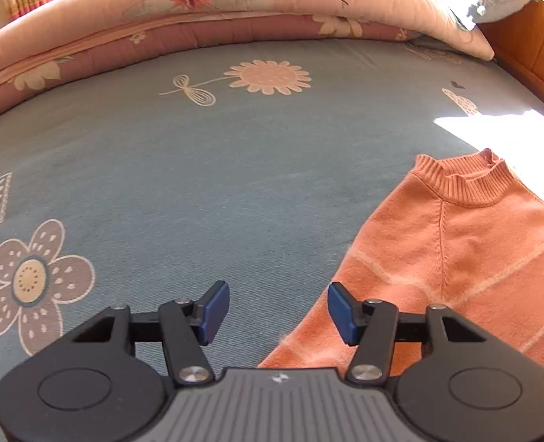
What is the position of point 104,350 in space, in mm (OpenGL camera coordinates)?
(-45, -35, -64)

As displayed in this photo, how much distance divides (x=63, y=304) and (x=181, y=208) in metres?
0.161

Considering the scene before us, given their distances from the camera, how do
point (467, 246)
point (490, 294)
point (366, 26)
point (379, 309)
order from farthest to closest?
point (366, 26) > point (467, 246) > point (490, 294) > point (379, 309)

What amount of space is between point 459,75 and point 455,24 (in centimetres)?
19.0

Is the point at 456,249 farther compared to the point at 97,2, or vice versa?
the point at 97,2

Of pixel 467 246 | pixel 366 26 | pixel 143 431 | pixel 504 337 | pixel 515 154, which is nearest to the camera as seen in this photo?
pixel 143 431

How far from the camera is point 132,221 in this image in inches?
11.19

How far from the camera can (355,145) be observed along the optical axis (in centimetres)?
36.6

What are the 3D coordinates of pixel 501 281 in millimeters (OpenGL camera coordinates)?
(255, -68, -248)

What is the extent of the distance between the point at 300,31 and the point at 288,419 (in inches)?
28.38

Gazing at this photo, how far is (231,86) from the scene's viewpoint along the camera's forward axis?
442mm

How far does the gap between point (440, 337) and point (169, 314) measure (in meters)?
0.088

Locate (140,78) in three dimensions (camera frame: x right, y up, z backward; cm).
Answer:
(-25.2, 26.9, -47.1)

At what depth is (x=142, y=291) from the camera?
0.793ft

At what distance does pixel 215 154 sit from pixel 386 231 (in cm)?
21.5

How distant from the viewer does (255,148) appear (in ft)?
1.155

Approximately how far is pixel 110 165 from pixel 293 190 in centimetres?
23.5

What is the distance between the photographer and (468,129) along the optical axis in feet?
1.355

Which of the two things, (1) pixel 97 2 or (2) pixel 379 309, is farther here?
(1) pixel 97 2

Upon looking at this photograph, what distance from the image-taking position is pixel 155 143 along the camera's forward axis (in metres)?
0.356

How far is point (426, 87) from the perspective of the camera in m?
0.492

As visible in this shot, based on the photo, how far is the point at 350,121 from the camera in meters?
0.397

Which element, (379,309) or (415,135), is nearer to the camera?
(379,309)
